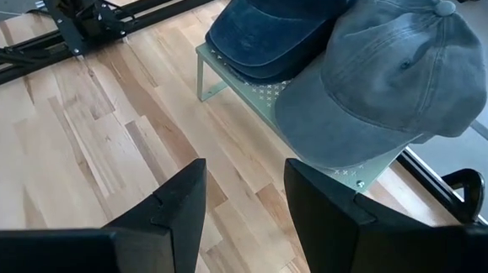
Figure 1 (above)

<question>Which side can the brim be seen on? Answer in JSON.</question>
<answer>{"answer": "right"}</answer>
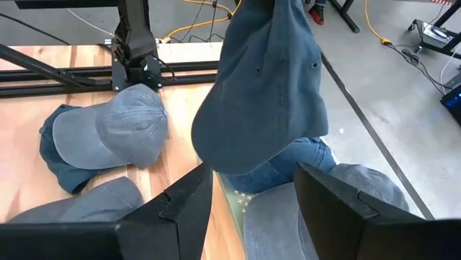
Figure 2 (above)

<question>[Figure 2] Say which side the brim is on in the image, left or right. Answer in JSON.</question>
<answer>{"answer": "left"}</answer>
